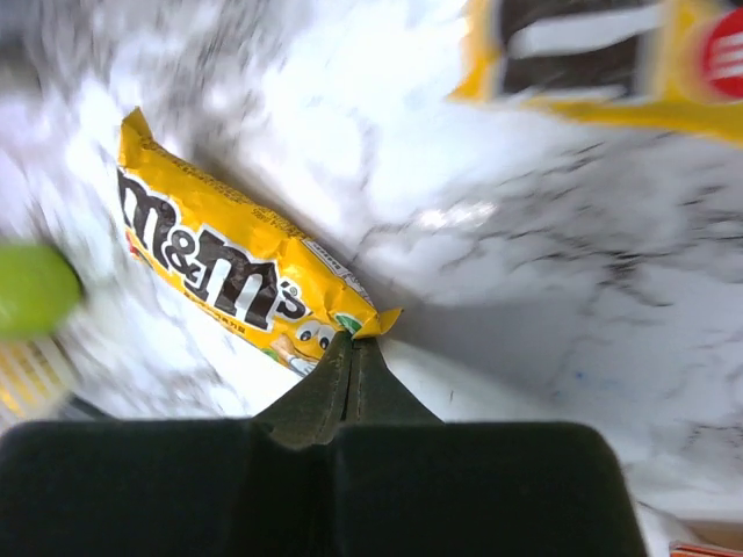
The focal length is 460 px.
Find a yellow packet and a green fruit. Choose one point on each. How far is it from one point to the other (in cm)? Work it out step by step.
Yellow packet: pixel (240, 261), depth ≈ 14.4 cm
Green fruit: pixel (40, 284), depth ≈ 30.3 cm
Offset across the image ≈ 18.3 cm
Depth offset = 30.3 − 14.4 = 15.9 cm
Total distance = √(offset across the image² + depth offset²) = √(18.3² + 15.9²) = 24.2 cm
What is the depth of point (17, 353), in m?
0.427
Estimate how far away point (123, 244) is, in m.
0.250
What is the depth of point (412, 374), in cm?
15.6
